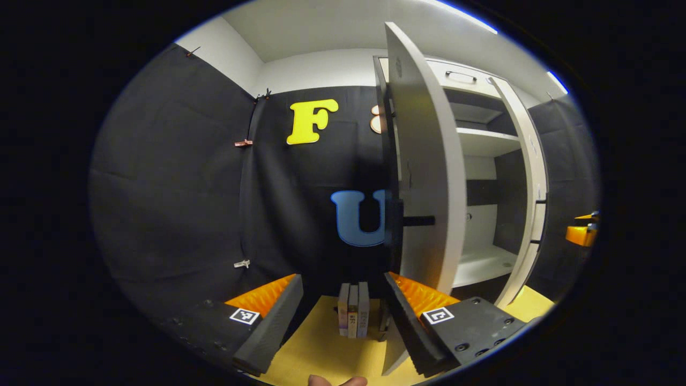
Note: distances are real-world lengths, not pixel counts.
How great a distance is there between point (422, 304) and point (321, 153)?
2.889 ft

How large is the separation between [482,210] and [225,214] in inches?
45.95

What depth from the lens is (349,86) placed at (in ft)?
2.93

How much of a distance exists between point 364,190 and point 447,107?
0.76 metres

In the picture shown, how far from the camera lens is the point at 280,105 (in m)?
0.89

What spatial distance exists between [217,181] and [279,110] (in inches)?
23.95

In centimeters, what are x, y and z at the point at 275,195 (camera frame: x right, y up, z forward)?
(-35.4, 0.1, 86.3)

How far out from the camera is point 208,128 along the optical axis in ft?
1.80

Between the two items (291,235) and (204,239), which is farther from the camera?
(291,235)

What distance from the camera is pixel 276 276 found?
840mm

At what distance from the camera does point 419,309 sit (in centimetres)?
7.5

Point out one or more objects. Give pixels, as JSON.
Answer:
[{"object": "table", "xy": [321, 348]}, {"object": "cabinet shelf", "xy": [485, 262]}]

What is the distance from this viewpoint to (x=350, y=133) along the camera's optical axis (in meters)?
0.88

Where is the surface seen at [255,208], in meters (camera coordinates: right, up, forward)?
(-0.467, -0.078, 0.847)

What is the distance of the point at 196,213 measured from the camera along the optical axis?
1.658ft

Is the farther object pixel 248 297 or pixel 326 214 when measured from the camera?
pixel 326 214

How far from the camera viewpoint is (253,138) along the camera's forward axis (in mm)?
863

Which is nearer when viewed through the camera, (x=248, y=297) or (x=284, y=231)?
(x=248, y=297)
